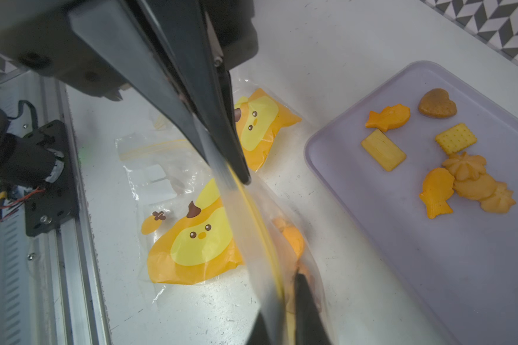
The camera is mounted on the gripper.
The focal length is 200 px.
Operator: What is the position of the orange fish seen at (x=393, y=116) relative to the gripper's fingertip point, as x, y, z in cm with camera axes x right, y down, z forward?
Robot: (18.2, -13.4, 20.6)
